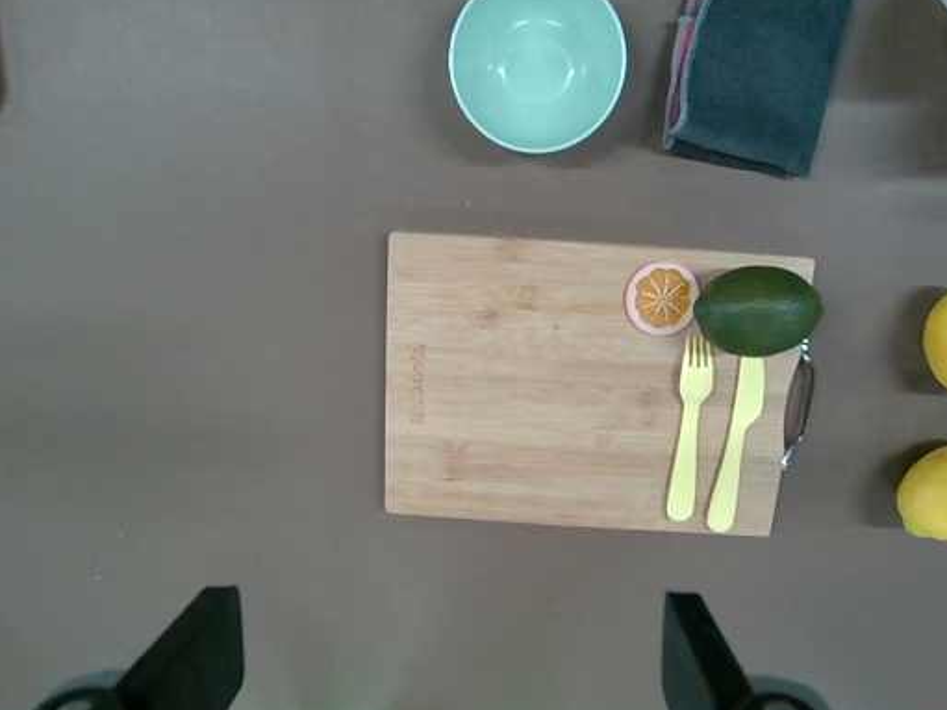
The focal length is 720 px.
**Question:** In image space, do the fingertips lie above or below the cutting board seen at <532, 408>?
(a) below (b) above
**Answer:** a

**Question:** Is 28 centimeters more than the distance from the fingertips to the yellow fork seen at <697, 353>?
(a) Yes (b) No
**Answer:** b

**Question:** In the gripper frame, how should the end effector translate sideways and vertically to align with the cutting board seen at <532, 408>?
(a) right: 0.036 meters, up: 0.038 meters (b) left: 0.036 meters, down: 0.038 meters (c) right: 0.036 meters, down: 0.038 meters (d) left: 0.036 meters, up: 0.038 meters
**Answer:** c

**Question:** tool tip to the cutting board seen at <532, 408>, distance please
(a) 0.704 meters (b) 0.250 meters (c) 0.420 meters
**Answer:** c

